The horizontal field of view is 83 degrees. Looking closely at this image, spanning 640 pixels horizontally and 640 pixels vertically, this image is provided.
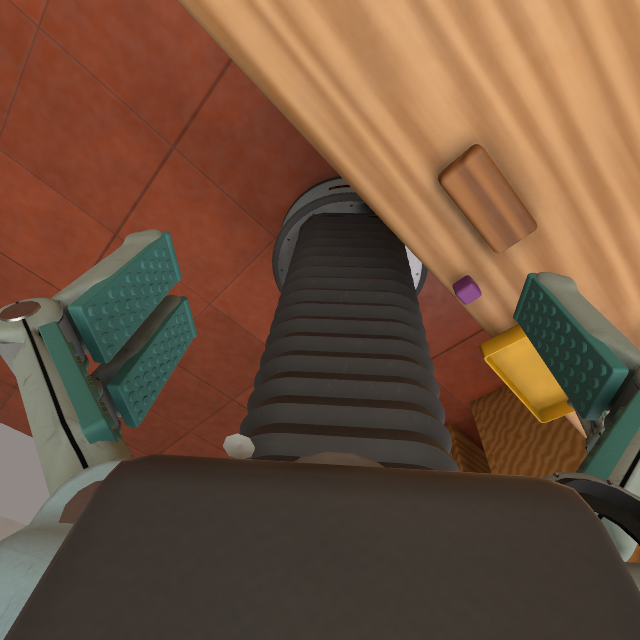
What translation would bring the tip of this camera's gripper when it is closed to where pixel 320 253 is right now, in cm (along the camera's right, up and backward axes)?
(-0.9, 14.9, -74.3)

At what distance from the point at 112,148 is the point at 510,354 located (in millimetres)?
1360

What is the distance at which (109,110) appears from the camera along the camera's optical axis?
1.163 metres

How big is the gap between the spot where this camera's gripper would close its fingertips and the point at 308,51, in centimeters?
39.1

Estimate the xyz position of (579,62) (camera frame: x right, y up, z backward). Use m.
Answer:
(0.276, 0.274, -0.387)

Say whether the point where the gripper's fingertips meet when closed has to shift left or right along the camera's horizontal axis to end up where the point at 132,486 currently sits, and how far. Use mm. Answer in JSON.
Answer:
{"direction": "left", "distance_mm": 21}

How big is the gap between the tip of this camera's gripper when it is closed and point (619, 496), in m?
0.097

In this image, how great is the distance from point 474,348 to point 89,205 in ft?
5.512

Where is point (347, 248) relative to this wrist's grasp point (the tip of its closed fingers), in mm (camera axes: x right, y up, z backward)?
(57, 162, -746)

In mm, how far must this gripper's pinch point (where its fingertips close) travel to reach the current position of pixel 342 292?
594

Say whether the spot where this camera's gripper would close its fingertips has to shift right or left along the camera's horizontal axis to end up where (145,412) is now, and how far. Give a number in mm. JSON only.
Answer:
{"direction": "left", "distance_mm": 64}

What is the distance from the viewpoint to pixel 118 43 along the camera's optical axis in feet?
3.459

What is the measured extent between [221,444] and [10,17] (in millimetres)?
2059

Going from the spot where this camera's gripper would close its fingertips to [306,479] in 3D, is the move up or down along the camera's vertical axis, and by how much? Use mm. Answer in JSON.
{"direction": "down", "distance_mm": 21}

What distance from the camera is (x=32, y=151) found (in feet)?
4.139

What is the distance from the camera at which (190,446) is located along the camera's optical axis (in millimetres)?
2297

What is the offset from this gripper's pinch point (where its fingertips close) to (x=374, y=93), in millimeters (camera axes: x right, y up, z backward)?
(53, 250, -286)

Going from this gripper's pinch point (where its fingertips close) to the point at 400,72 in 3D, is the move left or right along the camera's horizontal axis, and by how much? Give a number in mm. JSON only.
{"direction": "right", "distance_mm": 80}

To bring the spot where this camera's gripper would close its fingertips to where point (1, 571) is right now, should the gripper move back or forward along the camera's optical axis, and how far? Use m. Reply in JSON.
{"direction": "back", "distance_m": 0.095}

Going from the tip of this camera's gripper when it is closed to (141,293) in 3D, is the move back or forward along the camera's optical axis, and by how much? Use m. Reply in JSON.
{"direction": "back", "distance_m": 0.023}
